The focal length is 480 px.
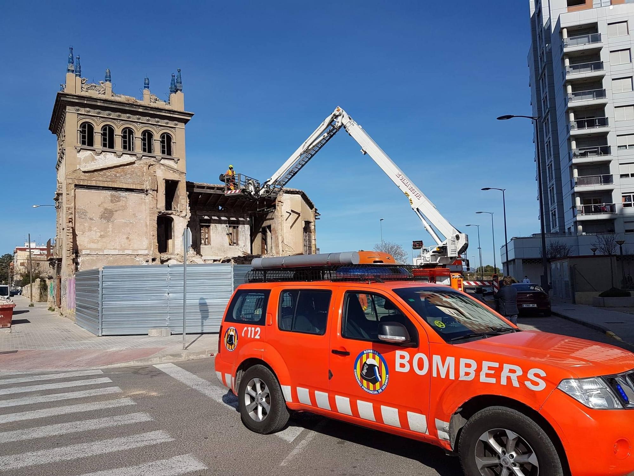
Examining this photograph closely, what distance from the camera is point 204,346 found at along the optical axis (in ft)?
43.8

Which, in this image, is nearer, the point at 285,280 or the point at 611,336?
the point at 285,280

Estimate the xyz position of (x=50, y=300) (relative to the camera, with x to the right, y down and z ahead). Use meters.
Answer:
(-19.80, 4.63, 35.38)

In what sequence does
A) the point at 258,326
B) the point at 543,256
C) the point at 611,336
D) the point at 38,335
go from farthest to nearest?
the point at 543,256
the point at 38,335
the point at 611,336
the point at 258,326

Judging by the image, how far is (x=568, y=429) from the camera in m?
3.29

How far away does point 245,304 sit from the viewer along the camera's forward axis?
620cm

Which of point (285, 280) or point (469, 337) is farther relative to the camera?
point (285, 280)

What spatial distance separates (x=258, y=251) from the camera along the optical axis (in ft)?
138

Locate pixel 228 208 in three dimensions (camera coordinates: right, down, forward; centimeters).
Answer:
(-730, -245, 3934)

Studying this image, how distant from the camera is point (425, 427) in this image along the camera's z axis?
160 inches

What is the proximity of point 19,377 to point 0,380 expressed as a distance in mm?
337

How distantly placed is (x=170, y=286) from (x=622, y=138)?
49.1 metres

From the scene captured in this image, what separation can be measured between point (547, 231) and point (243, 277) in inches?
2290

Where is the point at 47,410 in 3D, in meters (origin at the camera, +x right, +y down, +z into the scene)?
(-3.94, 2.52, 6.93)

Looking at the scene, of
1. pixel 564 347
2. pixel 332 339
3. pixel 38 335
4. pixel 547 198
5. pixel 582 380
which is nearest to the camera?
pixel 582 380

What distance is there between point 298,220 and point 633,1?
43.2 meters

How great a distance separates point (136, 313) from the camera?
16109 millimetres

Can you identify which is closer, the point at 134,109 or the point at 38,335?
the point at 38,335

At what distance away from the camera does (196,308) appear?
16.2 meters

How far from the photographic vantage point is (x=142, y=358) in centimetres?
1160

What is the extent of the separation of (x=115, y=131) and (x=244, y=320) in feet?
92.1

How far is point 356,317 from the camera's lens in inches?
192

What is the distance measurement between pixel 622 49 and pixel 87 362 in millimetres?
56119
